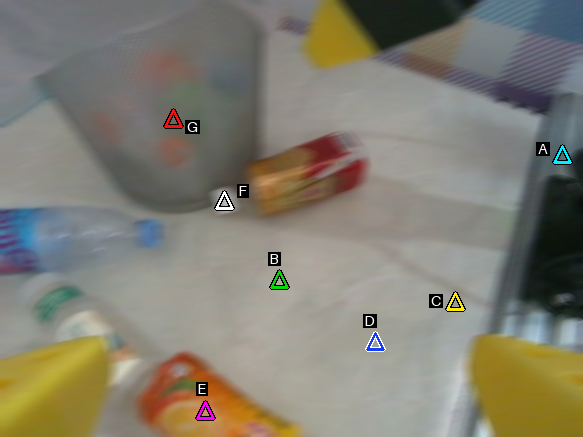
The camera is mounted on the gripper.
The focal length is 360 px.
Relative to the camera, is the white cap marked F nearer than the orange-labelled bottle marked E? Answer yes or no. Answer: No.
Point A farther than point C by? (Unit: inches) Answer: 5.0
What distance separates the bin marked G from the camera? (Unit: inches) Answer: 12.8
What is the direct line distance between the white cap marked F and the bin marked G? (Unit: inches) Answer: 4.5
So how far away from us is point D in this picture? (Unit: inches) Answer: 14.3
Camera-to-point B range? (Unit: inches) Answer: 15.8
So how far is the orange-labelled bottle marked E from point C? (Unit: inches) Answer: 10.9
